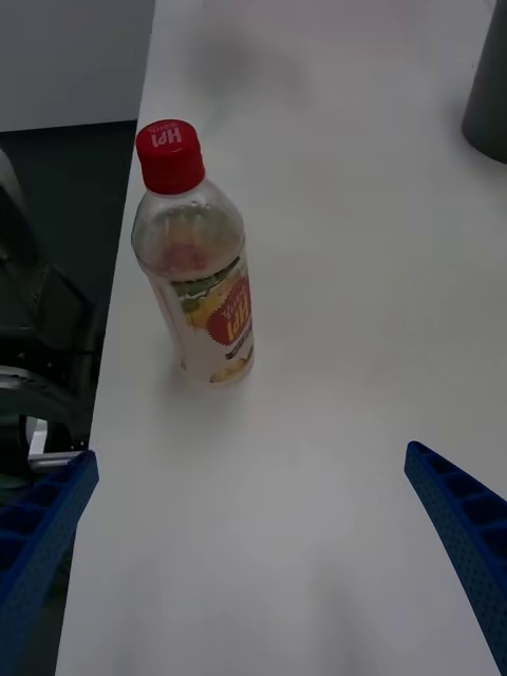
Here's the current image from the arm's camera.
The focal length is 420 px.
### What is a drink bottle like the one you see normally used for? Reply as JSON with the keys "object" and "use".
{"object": "drink bottle", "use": "holding a beverage for drinking"}

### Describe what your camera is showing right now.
A clear bottle with a red cap and a colorful label stands on a white tabletop, with blue gripper fingers at both sides and part of a dark gray object at the upper right.

### For this image, is the plastic bottle at [195, 268] less than 40 cm away from the camera? Reply YES or NO.
YES.

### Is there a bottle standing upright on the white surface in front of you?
Yes, a bottle is standing upright on the white surface.

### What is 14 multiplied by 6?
It's 84.

### Along the viewing direction, how far away is the spot at pixel [442, 620]? Tell me briefly.
26.2 cm from the camera.

